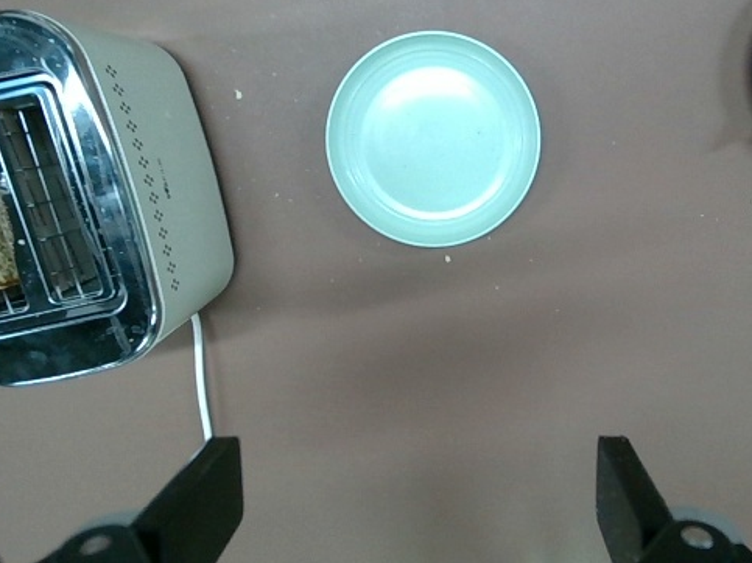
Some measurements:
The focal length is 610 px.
in this photo, which way does the toaster have to slide to end up at the blue plate located at (432, 122): right or left?
Answer: right
From where the camera sits, is the blue plate located at (432, 122) closer or farther than the toaster?
Answer: farther
